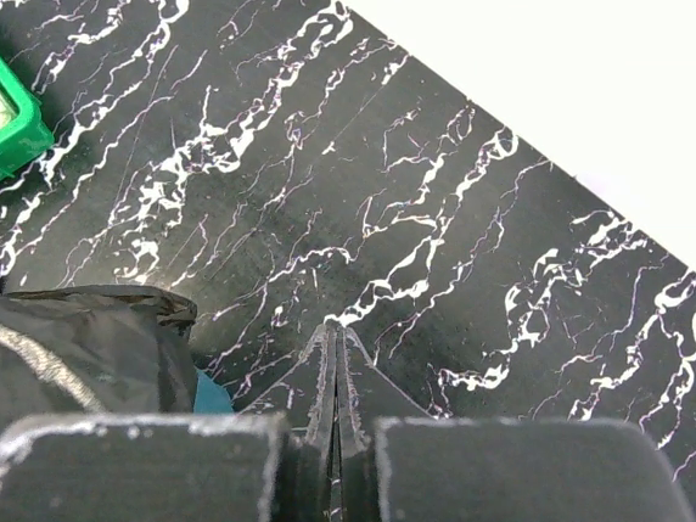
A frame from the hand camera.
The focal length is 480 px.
**Question:** Work out how far the spot at pixel x=191, y=160 is from the camera's viewpoint. Report lengths in inches. Answer in a sentence.
**Answer:** That's 18.1 inches.

**Question:** Can you measure the spot at pixel x=521, y=516 to the spot at pixel x=162, y=133? Report lengths in inches. Answer in a sentence.
**Answer:** It comes to 19.5 inches.

**Question:** From where this photo was taken, how far away is the spot at pixel x=521, y=516? Report lengths in inches. Answer in a sentence.
**Answer:** I'd say 1.2 inches.

**Question:** I'd like the distance from the camera to the spot at pixel x=443, y=147. Report lengths in inches. Answer in a sentence.
**Answer:** The depth is 18.6 inches.

**Question:** Could you estimate how far the spot at pixel x=162, y=133 is from the camera? Report lengths in inches. Tell me briefly.
**Answer:** About 18.3 inches.

**Question:** What is the Euclidean distance between the spot at pixel x=443, y=147 and the spot at pixel x=213, y=363? Report lengths in inches. Tell me briefly.
**Answer:** Around 11.8 inches, point to point.

**Question:** How far away does the spot at pixel x=262, y=177 sit from the point where this was shot? Report lengths in inches. Tell me briefly.
**Answer:** Estimated at 18.1 inches.

**Question:** Looking at this photo, what's the depth of the spot at pixel x=16, y=189? Report lengths in inches. Answer in a sentence.
**Answer:** It's roughly 17.6 inches from the lens.

